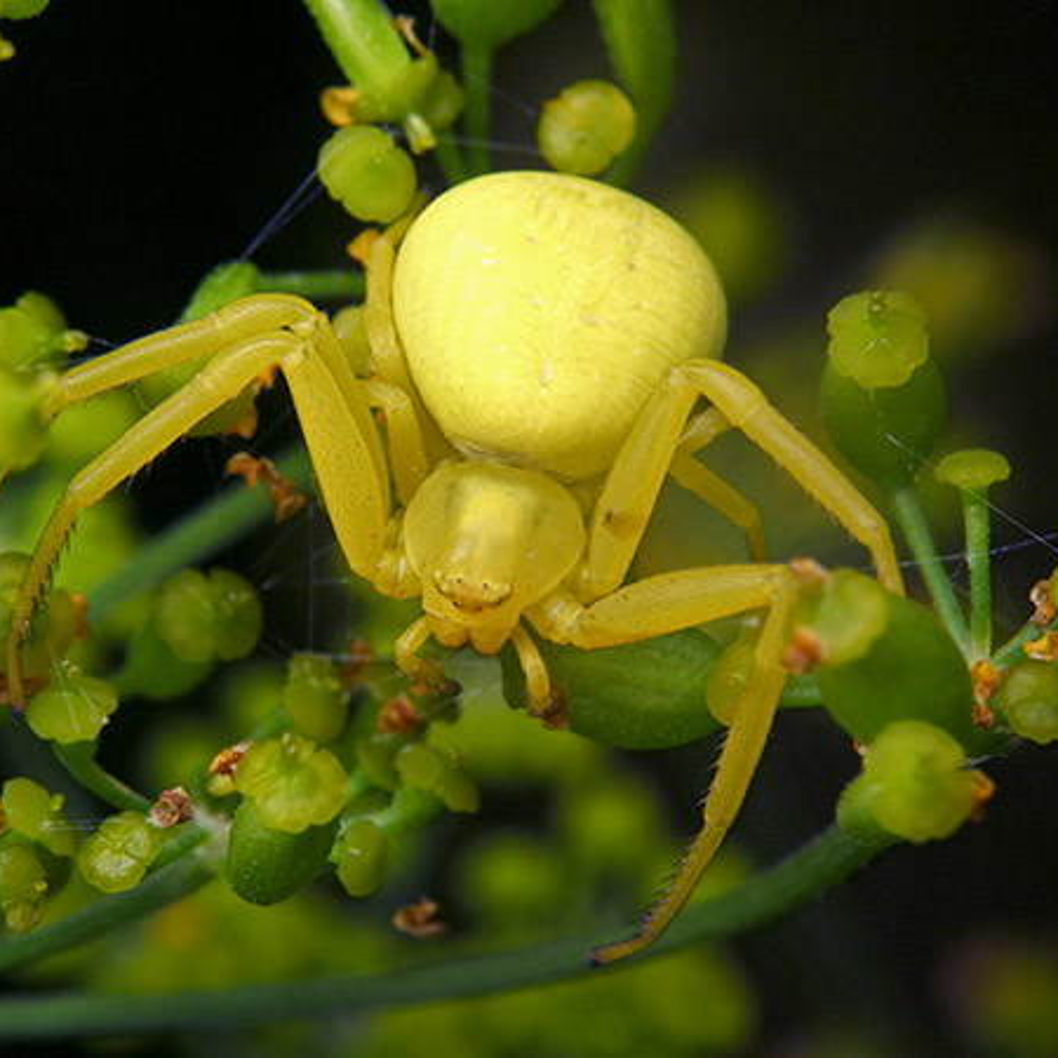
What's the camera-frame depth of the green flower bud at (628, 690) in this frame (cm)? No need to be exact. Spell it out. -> Five centimetres
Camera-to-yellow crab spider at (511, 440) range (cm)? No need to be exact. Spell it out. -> Six centimetres
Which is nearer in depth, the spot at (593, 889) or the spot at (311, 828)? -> The spot at (311, 828)
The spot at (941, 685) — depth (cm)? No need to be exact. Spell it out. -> Four centimetres
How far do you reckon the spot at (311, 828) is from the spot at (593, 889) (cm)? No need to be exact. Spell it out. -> Two centimetres
